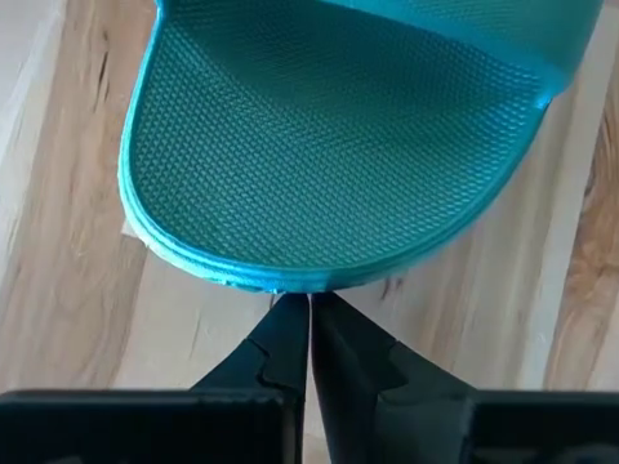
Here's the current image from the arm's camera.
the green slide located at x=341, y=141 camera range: 4 inches
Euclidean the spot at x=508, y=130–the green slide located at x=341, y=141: 2 inches
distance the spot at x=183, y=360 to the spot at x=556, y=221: 5 inches
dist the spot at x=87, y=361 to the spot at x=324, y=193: 3 inches
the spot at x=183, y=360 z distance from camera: 5 inches
